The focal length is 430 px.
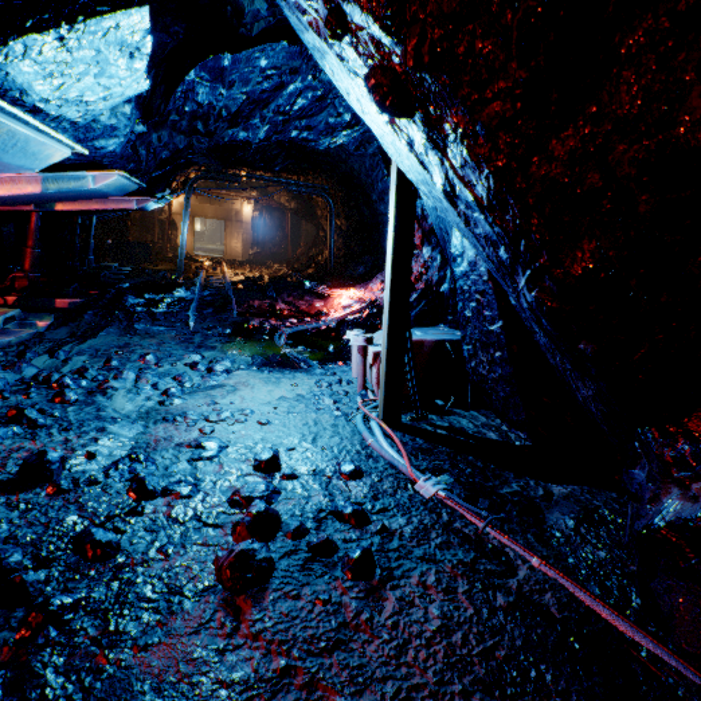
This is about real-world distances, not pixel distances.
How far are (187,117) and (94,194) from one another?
2.02 m

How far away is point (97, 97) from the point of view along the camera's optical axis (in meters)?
2.98

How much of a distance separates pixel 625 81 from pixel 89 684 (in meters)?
2.77

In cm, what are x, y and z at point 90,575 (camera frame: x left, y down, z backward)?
(128, 111, -204)

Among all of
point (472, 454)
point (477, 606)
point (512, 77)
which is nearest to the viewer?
point (512, 77)

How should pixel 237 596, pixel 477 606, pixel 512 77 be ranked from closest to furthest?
pixel 512 77 < pixel 237 596 < pixel 477 606

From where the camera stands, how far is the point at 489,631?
203 cm

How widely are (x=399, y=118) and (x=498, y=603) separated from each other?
2.37 metres

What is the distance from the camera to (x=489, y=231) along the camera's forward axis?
2.01m

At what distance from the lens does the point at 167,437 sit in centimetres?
352

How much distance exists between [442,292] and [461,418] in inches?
169

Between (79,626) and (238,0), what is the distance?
22.5 feet

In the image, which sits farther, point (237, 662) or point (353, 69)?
point (353, 69)

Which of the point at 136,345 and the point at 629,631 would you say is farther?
the point at 136,345

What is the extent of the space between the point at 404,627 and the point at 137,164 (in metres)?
7.34

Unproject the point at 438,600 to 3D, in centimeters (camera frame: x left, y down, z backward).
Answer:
(-45, 129, -218)

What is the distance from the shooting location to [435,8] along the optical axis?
139 centimetres

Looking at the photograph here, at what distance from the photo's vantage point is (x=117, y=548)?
87.1 inches

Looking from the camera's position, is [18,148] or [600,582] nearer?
[600,582]

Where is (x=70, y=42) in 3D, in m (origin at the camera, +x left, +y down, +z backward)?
(1.48, -1.62, -2.29)

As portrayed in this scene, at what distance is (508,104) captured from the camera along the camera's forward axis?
1.53m

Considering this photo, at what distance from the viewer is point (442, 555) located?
251cm

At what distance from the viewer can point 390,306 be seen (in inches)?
155
